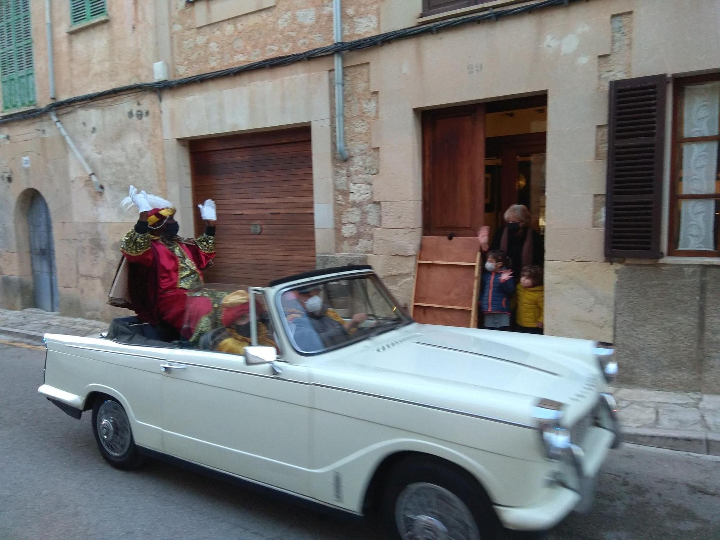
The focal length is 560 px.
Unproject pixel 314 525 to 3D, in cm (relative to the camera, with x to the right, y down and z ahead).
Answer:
(-28, 156, 343)

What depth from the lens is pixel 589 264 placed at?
229 inches

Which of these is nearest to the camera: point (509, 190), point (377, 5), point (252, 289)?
point (252, 289)

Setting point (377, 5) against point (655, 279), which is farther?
point (377, 5)

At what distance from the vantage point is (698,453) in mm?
4410

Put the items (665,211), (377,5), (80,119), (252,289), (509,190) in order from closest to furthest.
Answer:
(252,289), (665,211), (377,5), (509,190), (80,119)

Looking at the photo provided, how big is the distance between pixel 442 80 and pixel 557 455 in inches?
202

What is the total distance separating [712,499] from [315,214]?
5441mm

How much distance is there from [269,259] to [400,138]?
9.69ft

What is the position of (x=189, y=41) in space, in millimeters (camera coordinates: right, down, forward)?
(-2657, -3547, 8773)

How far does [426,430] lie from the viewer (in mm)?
2652

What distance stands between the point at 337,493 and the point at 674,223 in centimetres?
444

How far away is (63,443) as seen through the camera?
4.95 m

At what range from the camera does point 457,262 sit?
22.1 ft

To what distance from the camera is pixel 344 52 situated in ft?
23.5

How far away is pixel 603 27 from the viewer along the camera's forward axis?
5.57m

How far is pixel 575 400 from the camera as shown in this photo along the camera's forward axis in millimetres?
2797

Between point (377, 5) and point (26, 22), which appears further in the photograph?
point (26, 22)

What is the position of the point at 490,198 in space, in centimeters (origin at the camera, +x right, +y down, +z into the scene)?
(193, -106, 834)

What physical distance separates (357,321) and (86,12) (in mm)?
9238

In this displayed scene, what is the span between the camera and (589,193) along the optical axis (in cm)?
577

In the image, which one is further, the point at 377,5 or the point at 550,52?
the point at 377,5

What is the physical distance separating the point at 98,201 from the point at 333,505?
342 inches
